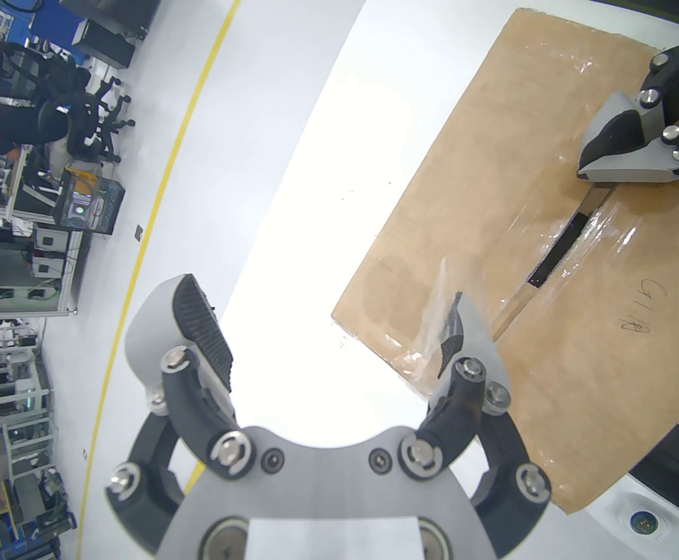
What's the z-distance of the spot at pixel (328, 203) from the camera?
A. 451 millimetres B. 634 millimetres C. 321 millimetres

A

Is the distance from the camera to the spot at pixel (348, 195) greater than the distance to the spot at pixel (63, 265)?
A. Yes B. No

B

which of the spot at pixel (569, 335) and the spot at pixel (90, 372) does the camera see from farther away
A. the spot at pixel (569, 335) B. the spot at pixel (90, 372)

B

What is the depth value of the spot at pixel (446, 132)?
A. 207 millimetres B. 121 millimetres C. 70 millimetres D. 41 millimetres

A

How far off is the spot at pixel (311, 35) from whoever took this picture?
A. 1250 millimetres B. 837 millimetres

A

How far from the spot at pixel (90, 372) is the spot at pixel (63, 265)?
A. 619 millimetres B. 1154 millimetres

B

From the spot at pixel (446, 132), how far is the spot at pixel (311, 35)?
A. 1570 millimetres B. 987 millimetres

A

